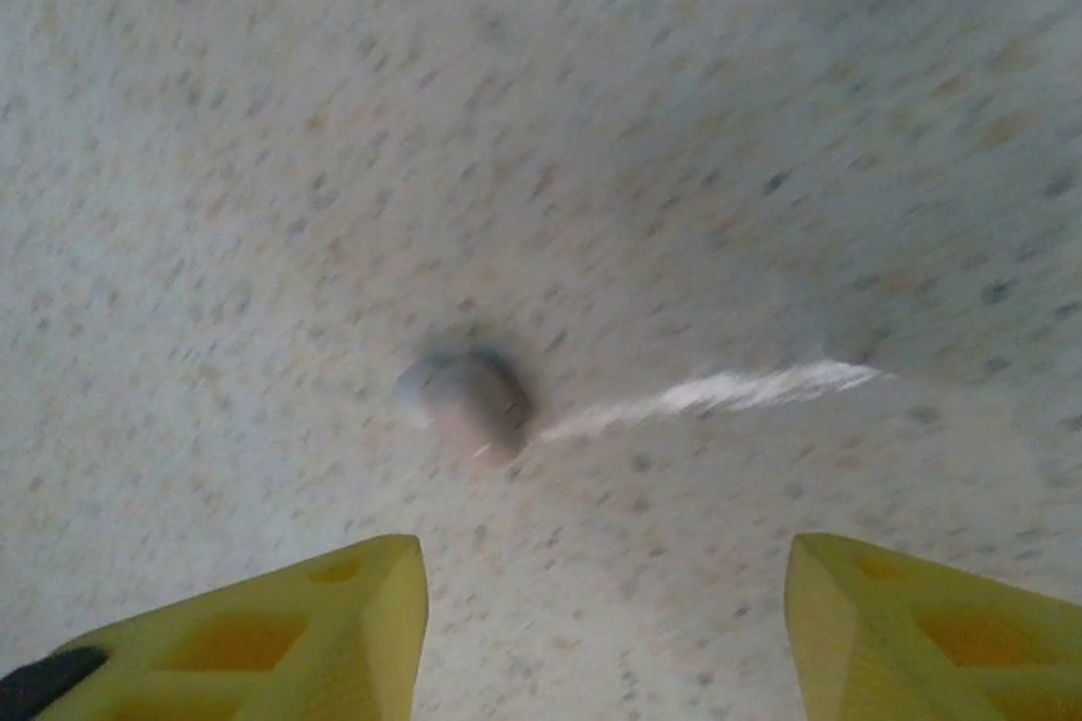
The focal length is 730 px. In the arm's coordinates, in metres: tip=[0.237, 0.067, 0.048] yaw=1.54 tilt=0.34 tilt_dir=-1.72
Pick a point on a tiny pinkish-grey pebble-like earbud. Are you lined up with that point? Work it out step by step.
Tiny pinkish-grey pebble-like earbud: at (468, 402)
Going straight down, the gripper lands at: (679, 412)
Error right in the picture ≈ -0.038 m
Error up in the picture ≈ 0.000 m
Picture right, in the arm's axes = (cos(yaw), sin(yaw)) = (cos(1.54), sin(1.54)) = (0.031, 1.000)
Picture up, in the arm's axes = (-sin(yaw), cos(yaw)) = (-1.000, 0.031)
Move = error right × picture right + error up × picture up = -0.038 × (0.031, 1.000) + 0.000 × (-1.000, 0.031) = (-0.001, -0.038) m
New position = tip + move = (0.237, 0.067) + (-0.001, -0.038) = (0.236, 0.029) m
Distance to move = √((-0.001)² + (-0.038)²) = 0.038 m
Lined up (within 0.02 m)? 0.038 ≥ 0.02, so no
